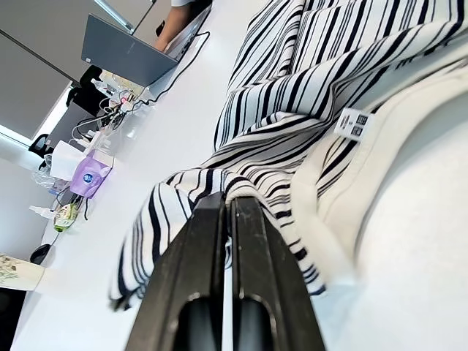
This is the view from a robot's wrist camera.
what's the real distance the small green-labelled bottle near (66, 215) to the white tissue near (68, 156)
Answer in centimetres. Looks like 18.1 centimetres.
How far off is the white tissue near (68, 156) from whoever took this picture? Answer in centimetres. The depth is 65.9 centimetres.
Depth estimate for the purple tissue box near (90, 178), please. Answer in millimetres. Maybe 650 millimetres.
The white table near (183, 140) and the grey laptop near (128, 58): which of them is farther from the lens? My answer is the grey laptop.
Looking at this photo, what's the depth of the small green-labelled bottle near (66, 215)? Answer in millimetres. The camera is 685 millimetres from the small green-labelled bottle near (66, 215).
